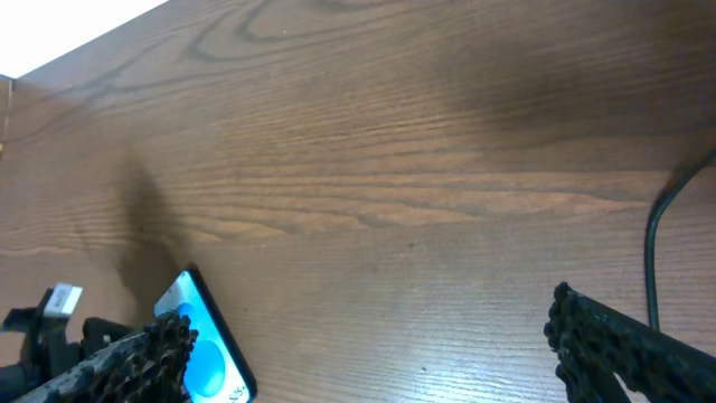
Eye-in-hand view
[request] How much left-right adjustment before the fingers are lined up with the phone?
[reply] Just about 5.2 inches left.
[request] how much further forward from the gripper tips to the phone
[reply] About 6.8 inches, forward only.
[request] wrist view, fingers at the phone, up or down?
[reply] Down.
